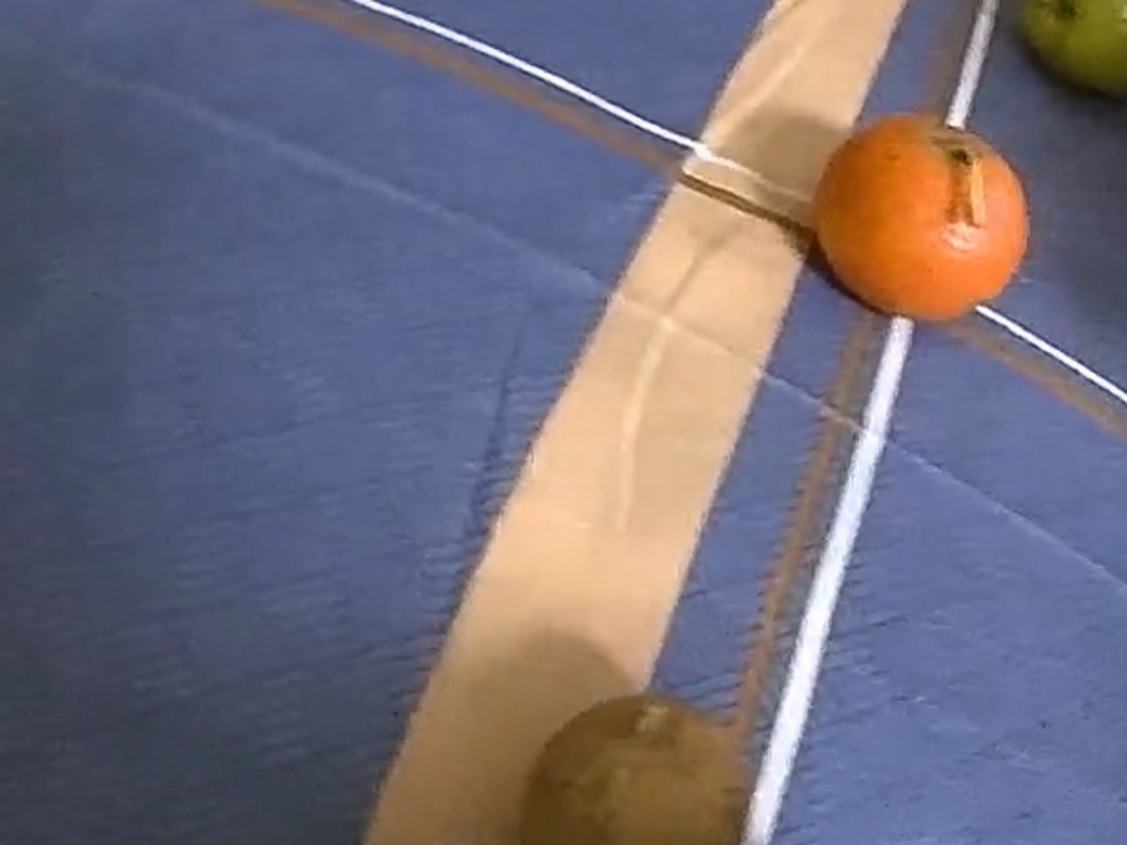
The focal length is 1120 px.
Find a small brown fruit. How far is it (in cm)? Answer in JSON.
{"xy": [633, 809], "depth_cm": 11.8}
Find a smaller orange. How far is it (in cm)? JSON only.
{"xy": [916, 208], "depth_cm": 16.7}
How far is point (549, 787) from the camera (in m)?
0.12
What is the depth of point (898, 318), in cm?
18.6
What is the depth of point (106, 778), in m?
0.12
